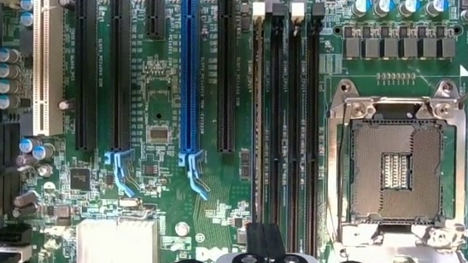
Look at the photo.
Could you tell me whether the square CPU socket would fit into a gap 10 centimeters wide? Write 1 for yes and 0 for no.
1
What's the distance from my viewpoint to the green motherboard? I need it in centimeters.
20
